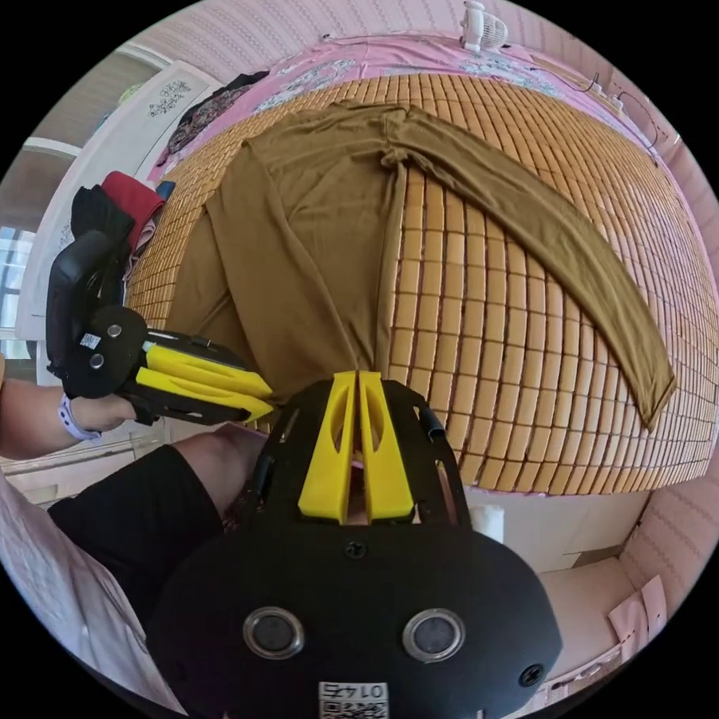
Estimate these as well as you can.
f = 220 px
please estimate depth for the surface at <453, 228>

8 in

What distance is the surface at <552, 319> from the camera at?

7 in

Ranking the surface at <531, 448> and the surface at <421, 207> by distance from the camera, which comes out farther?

the surface at <421, 207>

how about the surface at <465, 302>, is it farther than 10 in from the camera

no

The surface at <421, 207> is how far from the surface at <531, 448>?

11 in

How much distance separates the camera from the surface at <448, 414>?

8 in

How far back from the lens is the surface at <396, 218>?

9 in

